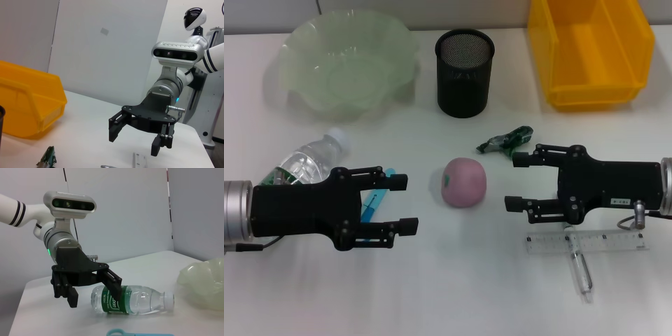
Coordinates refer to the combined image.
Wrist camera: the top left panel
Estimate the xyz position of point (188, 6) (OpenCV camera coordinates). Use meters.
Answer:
(0.804, -0.809, 2.206)

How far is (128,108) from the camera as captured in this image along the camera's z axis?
1.268 feet

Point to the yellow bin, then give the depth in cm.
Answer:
(32,105), 40.9 cm

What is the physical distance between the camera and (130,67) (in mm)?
809

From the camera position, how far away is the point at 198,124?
1.944 meters

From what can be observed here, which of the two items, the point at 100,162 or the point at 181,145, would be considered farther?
the point at 181,145

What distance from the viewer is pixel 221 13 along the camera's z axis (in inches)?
87.23

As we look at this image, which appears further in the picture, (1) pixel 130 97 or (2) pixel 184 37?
(2) pixel 184 37

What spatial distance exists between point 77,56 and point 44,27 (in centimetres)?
16.0

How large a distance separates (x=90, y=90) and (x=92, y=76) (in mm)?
58

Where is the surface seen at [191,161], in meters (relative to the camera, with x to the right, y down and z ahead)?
(0.196, 0.183, 0.517)

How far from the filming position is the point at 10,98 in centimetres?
41.7

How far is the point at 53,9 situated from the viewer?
2.544 feet

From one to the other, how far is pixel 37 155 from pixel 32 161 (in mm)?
22

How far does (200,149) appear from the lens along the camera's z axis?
1.953 ft

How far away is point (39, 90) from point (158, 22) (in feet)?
1.584

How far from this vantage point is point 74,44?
820mm
